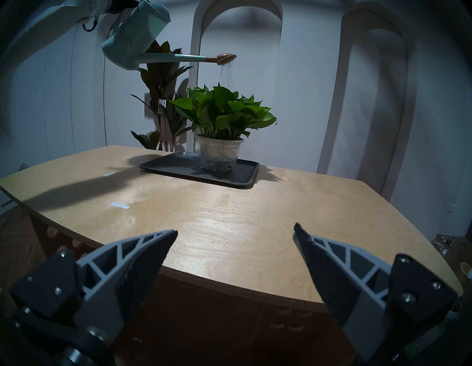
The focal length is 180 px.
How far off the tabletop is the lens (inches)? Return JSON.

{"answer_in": 7.6}

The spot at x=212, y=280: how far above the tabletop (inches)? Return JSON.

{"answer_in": 0.0}

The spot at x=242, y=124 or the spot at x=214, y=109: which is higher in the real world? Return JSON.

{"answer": "spot at x=214, y=109"}

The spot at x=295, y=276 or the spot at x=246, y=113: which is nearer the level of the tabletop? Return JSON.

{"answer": "spot at x=295, y=276"}

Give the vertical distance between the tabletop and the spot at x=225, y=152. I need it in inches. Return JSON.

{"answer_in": 3.0}

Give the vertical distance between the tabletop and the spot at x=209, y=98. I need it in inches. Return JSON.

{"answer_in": 9.1}

